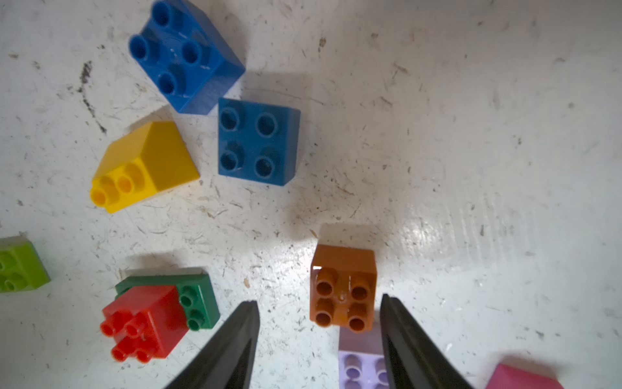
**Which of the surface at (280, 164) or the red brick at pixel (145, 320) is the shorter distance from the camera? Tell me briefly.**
The surface at (280, 164) is the nearer one.

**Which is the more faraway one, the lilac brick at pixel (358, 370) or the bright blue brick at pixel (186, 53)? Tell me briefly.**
Farther: the lilac brick

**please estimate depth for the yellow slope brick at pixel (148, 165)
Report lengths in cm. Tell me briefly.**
Somewhere near 10.0 cm.

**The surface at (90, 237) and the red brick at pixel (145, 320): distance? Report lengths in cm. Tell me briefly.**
Estimated: 7.9 cm.

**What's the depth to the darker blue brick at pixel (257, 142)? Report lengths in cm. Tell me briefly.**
The darker blue brick at pixel (257, 142) sits about 9.7 cm away.

